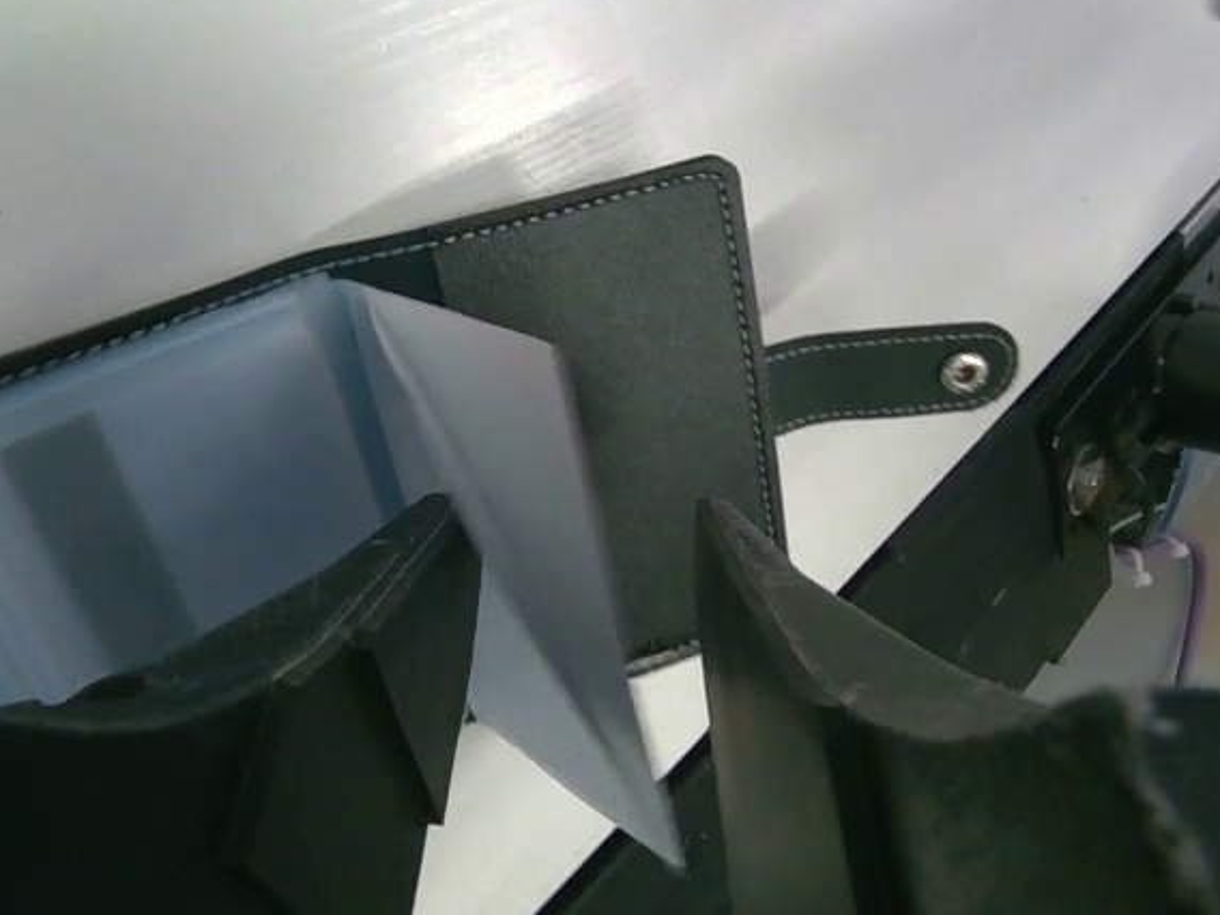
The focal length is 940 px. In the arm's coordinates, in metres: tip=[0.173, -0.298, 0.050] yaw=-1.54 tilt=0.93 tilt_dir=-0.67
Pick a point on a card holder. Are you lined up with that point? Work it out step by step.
Card holder: pixel (602, 269)
Going straight down, the gripper lands at: (438, 453)
Gap right in the image ≈ 0.021 m
Gap up in the image ≈ 0.036 m
Image right, in the arm's axes = (cos(yaw), sin(yaw)) = (cos(-1.54), sin(-1.54)) = (0.031, -1.000)
Image up, in the arm's axes = (-sin(yaw), cos(yaw)) = (1.000, 0.031)
Move = gap right · image right + gap up · image up = 0.021 · (0.031, -1.000) + 0.036 · (1.000, 0.031) = (0.037, -0.020) m
New position = tip + move = (0.173, -0.298) + (0.037, -0.020) = (0.210, -0.318) m
Length of the move = √(0.037² + (-0.020)²) = 0.042 m
Lined up (within 0.02 m)? 0.042 ≥ 0.02, so no
